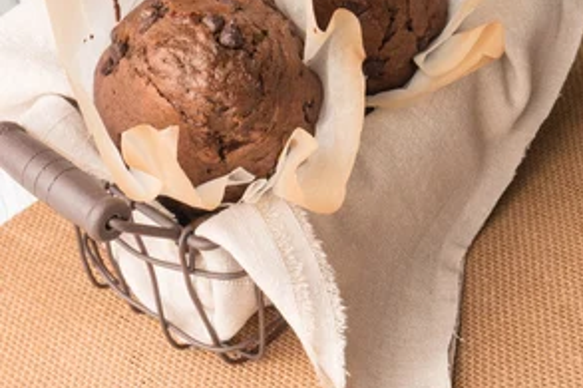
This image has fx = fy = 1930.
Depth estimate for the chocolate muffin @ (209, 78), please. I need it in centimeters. Roughly 66.6 cm
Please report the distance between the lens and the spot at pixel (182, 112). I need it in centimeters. Roughly 67.0 cm
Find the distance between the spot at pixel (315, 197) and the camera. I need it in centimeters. Roughly 67.8 cm
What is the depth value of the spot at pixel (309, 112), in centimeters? Roughly 69.7 cm
